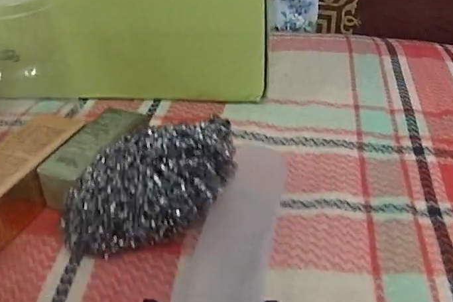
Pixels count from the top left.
Check whether the width of the grey metal scourer is under 30 millimetres. Answer in JSON.
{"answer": false}
How far does the grey metal scourer extend at its longest (millimetres)? Answer in JSON.
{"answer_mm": 71}
What depth does the camera see the grey metal scourer at (millimetres)? Answer in JSON.
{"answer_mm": 190}
